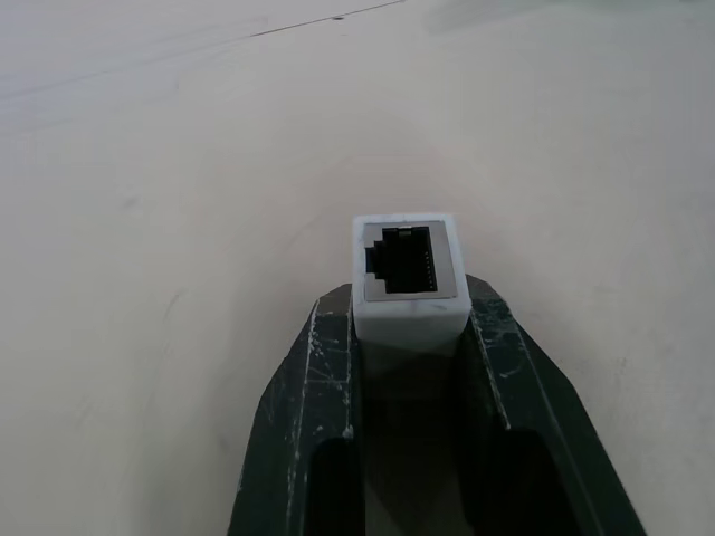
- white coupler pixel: (408, 274)
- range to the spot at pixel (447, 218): 80 millimeters
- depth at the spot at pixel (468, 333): 69 millimeters
